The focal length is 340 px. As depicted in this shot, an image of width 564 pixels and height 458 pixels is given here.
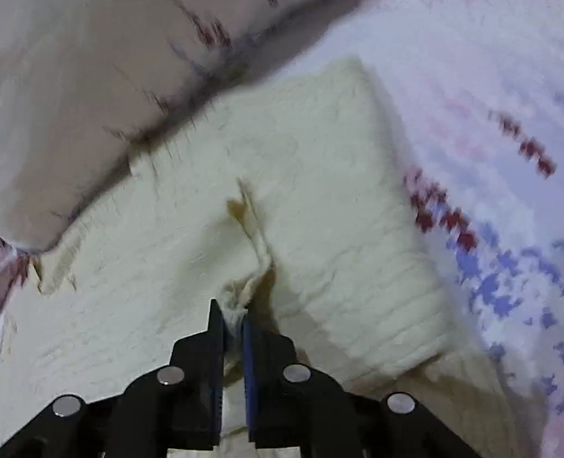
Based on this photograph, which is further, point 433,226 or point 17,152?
point 17,152

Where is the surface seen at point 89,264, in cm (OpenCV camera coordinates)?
(-15.4, 2.9, 24.2)

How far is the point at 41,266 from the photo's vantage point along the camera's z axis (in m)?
0.30

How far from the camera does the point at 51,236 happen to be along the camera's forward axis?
297 millimetres

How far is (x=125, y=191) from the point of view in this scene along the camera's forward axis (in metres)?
0.25

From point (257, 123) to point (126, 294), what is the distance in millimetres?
133

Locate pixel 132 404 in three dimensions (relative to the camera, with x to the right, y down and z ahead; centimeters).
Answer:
(-3.2, 4.0, 6.3)

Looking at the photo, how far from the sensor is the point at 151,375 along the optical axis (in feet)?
0.24

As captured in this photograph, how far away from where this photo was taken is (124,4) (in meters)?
0.16

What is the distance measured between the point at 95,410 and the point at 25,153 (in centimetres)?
23.8

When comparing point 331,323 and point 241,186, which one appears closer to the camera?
point 331,323

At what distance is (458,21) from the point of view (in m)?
0.16

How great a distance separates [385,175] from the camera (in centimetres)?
12.9

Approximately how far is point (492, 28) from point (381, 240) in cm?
15.5

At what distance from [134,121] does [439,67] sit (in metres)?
0.21

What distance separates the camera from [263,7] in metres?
0.21

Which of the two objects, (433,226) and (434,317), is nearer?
(434,317)

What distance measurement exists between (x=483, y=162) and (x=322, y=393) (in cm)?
11.6

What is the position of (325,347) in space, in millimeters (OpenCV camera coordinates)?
(16, 40, 111)

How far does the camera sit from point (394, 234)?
114mm

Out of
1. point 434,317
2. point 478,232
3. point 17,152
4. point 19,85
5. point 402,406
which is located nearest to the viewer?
point 402,406

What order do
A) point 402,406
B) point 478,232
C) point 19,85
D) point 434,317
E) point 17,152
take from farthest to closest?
point 17,152 > point 19,85 > point 478,232 > point 434,317 > point 402,406

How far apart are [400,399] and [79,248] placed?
0.28 meters
